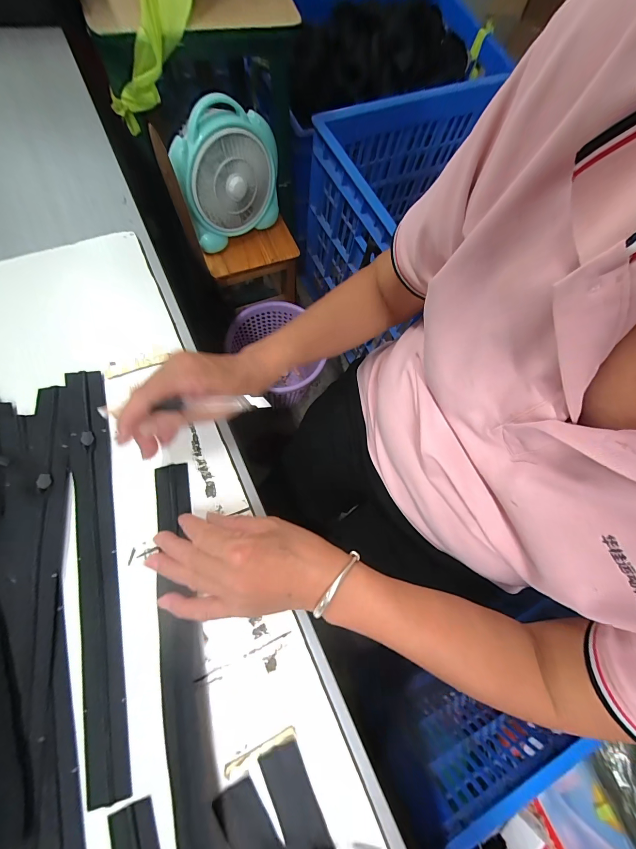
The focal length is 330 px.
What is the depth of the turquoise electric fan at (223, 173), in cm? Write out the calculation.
Endpoints: (218, 92), (218, 253)
Actual span ≈ 33.6 cm
Span in the image = 253 - 92 = 161 px
Distance from the camera = focal length * actual span / span in the image = 330 * 33.6 / 161 = 68.9 cm
